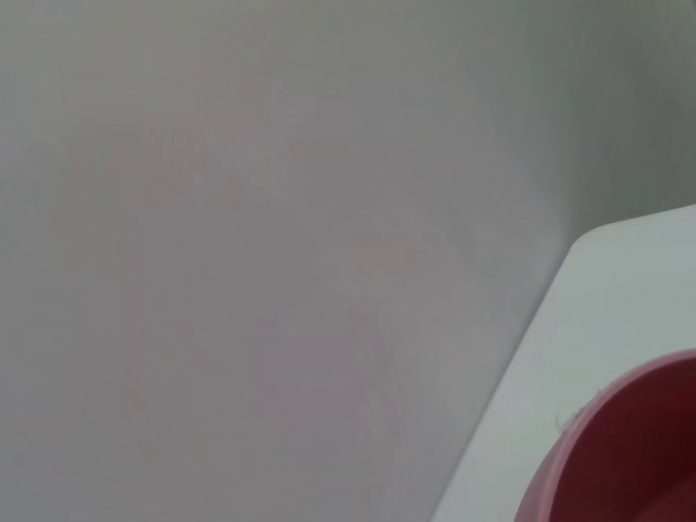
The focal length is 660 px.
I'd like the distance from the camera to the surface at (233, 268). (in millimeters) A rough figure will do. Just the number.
377
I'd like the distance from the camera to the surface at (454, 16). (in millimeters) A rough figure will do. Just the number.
573
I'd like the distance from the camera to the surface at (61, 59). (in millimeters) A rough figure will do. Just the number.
328
